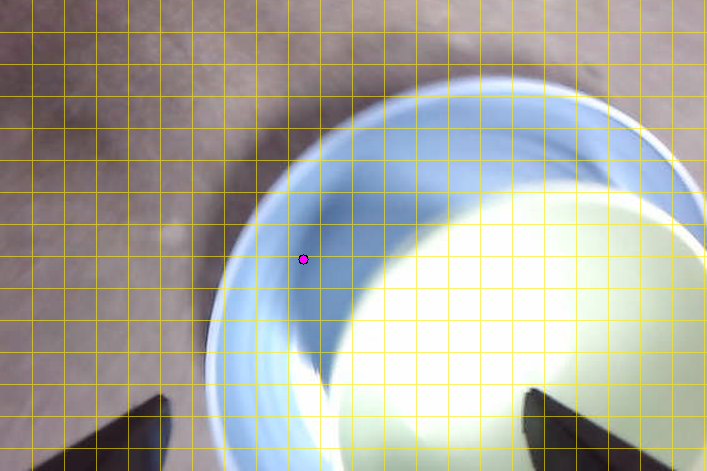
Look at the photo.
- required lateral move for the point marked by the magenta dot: left
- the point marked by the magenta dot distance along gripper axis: 8.9 cm
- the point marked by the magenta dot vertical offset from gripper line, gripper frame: up 0.3 cm
